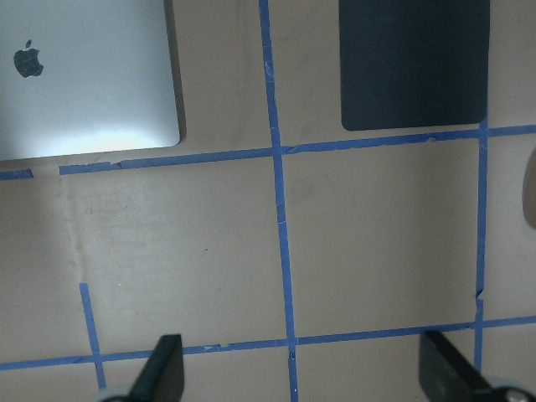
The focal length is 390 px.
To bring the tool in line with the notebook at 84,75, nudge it left.
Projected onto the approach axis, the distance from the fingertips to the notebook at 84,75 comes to 11.0 inches.
